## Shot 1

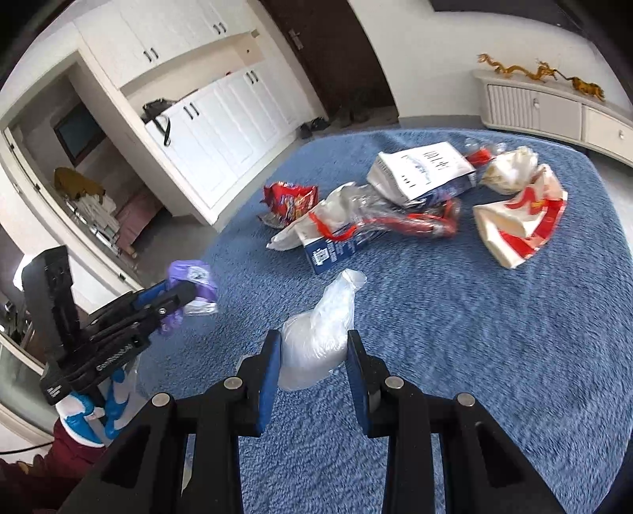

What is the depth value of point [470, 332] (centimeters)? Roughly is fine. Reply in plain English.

The z-distance from the camera to point [470, 332] is 15 cm.

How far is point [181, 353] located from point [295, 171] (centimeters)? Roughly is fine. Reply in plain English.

The direct distance between point [181, 353] and point [295, 171] works out to 36 cm.

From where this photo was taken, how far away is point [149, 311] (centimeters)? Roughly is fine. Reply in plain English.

In camera coordinates, point [149, 311] has a depth of 15 cm.

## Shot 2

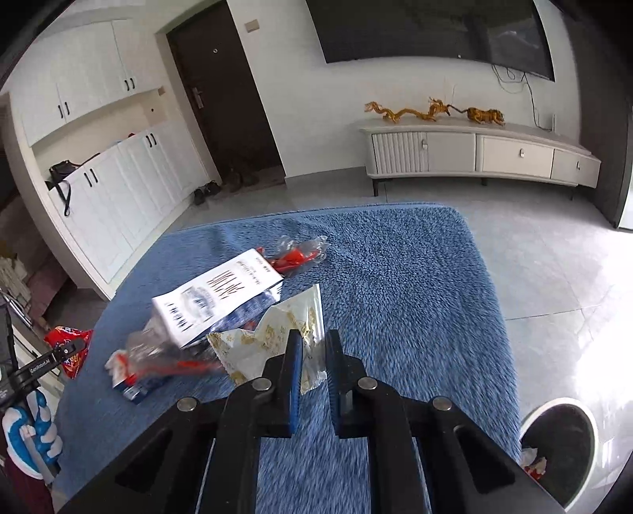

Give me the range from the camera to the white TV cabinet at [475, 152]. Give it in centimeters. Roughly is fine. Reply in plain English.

The depth of the white TV cabinet at [475, 152] is 97 cm.

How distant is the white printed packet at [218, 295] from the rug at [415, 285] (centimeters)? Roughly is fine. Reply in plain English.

The vector from the rug at [415, 285] to the white printed packet at [218, 295] has a length of 19 cm.

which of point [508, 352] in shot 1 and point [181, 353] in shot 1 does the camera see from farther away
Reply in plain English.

Of point [508, 352] in shot 1 and point [181, 353] in shot 1, the more distant from the viewpoint is point [181, 353] in shot 1.

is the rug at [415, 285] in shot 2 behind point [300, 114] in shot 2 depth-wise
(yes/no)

no

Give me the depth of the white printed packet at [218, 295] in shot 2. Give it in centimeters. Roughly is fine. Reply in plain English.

Along the camera's viewing axis, the white printed packet at [218, 295] in shot 2 is 22 cm out.

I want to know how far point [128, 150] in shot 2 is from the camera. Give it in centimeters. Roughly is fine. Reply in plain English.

Point [128, 150] in shot 2 sits 133 cm from the camera.

